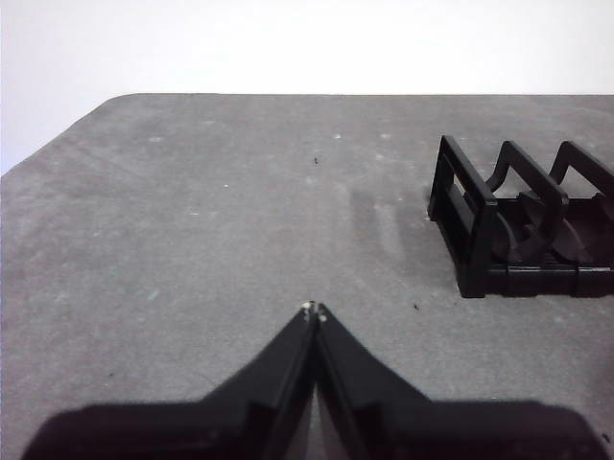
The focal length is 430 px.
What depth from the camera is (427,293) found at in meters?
0.316

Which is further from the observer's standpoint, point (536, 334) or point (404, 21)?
point (404, 21)

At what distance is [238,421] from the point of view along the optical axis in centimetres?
5.4

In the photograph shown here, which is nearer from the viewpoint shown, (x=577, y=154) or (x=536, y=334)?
(x=536, y=334)

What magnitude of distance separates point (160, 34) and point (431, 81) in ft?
1.477

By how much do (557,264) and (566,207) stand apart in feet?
0.190

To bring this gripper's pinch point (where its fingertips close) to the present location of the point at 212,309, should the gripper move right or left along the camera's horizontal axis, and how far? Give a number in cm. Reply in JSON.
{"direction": "left", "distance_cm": 7.0}

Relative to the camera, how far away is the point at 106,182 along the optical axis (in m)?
0.457

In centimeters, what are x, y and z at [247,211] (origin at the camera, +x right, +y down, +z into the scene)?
(-6.3, -1.8, 41.1)

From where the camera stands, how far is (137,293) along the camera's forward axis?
0.313 meters

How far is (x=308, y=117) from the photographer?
641 millimetres

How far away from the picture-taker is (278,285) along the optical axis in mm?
322

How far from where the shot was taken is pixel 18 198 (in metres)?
0.428

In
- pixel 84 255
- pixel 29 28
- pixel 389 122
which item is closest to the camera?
pixel 84 255

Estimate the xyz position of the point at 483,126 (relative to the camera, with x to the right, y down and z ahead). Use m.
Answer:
(0.236, -0.145, 0.611)

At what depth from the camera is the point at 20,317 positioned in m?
0.293

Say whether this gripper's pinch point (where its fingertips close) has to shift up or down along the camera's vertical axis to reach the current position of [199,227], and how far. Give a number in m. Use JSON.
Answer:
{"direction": "up", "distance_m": 0.030}

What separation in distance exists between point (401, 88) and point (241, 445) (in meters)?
0.768

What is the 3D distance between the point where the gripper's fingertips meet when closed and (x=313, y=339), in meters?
0.023

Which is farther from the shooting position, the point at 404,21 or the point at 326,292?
the point at 404,21

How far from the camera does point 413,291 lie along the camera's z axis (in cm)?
31.8

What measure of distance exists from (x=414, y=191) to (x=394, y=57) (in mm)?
370

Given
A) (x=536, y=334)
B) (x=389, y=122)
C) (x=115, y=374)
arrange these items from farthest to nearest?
1. (x=389, y=122)
2. (x=536, y=334)
3. (x=115, y=374)

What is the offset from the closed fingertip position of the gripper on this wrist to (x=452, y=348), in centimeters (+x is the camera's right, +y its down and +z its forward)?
(8.6, 4.7, 14.0)

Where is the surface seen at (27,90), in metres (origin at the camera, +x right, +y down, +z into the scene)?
(-0.478, -0.234, 0.728)

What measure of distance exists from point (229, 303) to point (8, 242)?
0.210 meters

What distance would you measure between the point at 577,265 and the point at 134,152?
0.470 metres
